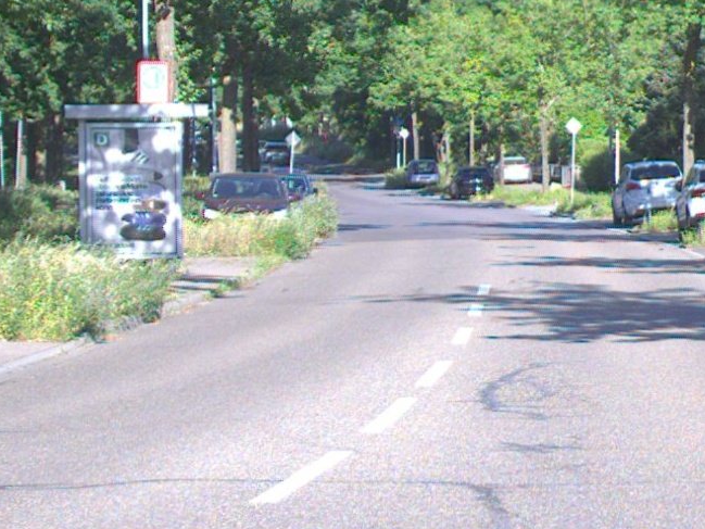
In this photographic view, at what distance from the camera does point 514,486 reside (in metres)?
17.4

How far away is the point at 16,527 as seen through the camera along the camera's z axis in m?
15.7

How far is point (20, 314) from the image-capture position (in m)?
33.9

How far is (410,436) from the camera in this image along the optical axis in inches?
800

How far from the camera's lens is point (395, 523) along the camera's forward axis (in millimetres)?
15547

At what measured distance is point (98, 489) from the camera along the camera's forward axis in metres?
17.7

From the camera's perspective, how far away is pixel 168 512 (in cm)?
1618

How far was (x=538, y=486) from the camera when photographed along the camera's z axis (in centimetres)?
1749

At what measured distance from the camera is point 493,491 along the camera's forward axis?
56.2ft
